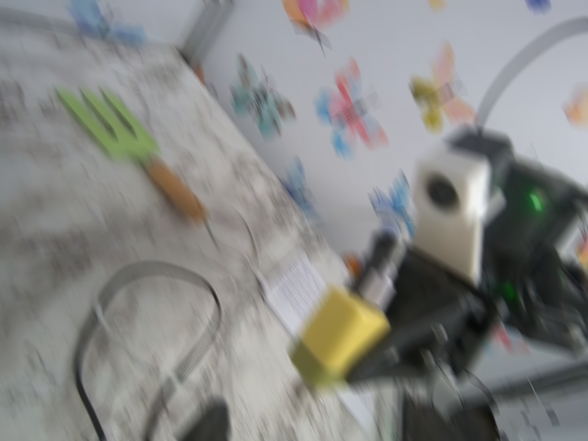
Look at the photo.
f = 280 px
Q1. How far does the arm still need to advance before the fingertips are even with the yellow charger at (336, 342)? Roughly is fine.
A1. About 4 centimeters

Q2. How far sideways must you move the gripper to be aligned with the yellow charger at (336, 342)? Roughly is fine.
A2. Right by 1 centimeter

